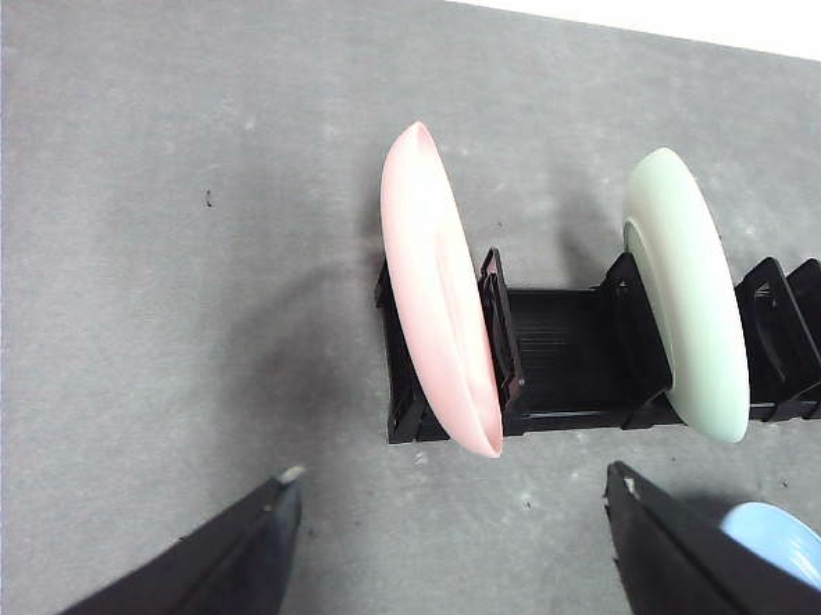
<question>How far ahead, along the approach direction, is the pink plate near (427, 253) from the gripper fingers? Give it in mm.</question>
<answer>Approximately 177 millimetres</answer>
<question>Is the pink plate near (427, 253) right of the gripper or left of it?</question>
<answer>Left</answer>
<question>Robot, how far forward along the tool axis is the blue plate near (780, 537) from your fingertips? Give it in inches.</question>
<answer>Approximately 10 inches</answer>
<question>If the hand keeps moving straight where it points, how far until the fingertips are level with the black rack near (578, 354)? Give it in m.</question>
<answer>Approximately 0.35 metres</answer>
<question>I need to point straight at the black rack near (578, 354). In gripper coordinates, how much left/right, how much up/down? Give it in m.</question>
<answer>Right: 0.10 metres and down: 0.12 metres</answer>
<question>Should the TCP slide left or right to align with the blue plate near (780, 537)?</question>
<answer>Right</answer>
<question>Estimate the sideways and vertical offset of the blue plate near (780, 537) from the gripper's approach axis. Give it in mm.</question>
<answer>Right: 228 millimetres and down: 220 millimetres</answer>
